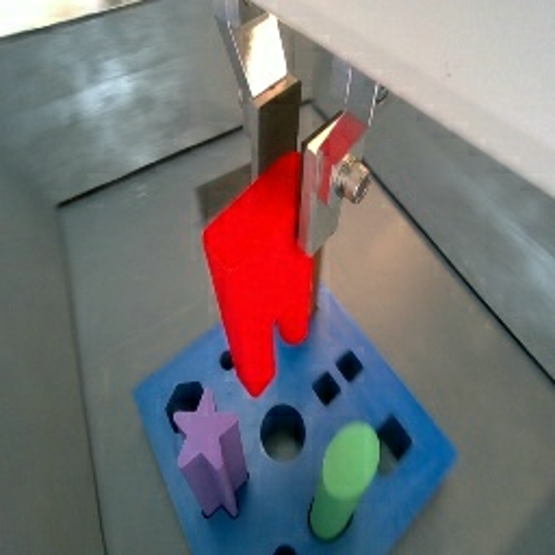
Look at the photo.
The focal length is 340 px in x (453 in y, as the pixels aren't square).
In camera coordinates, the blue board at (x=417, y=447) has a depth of 313 millimetres.
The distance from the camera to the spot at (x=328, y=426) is 326 millimetres.
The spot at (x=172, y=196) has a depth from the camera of 568 millimetres.
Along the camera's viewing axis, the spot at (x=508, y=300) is 430 millimetres out.
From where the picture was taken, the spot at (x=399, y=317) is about 444 millimetres away.
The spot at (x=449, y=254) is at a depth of 482 millimetres.
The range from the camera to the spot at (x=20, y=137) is 530 millimetres.
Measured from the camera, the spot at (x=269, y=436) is 364 millimetres away.
